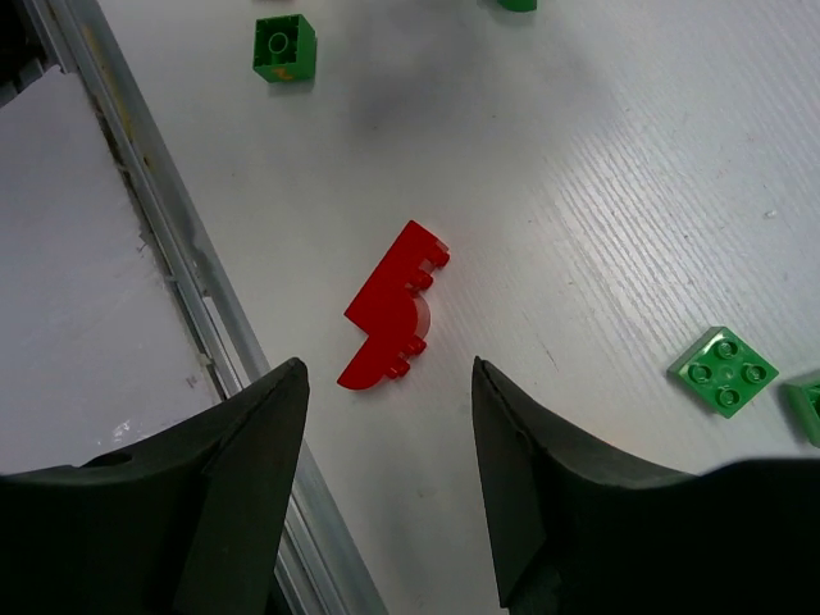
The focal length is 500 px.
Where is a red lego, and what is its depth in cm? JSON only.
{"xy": [388, 310], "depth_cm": 27.1}
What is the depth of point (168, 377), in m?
0.337
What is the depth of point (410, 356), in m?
0.297
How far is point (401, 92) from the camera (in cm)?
30.4
